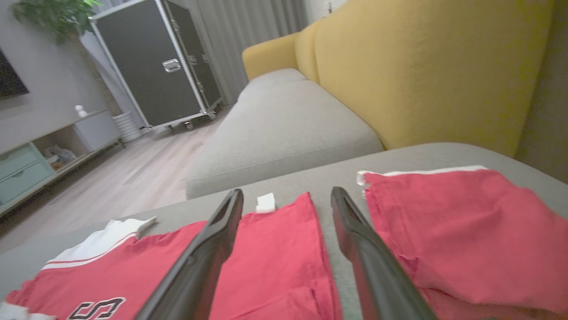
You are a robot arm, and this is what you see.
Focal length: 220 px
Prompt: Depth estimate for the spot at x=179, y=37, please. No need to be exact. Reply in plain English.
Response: Somewhere near 220 centimeters.

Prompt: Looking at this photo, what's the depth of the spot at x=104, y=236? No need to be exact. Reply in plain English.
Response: I'd say 36 centimeters.

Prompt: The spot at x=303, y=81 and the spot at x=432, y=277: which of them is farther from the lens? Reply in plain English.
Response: Probably the spot at x=303, y=81.

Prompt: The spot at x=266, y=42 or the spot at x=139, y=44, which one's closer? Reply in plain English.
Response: The nearer one is the spot at x=139, y=44.

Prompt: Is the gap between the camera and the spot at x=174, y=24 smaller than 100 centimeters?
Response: no

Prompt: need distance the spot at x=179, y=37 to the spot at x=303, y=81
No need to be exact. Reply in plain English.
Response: About 167 centimeters.

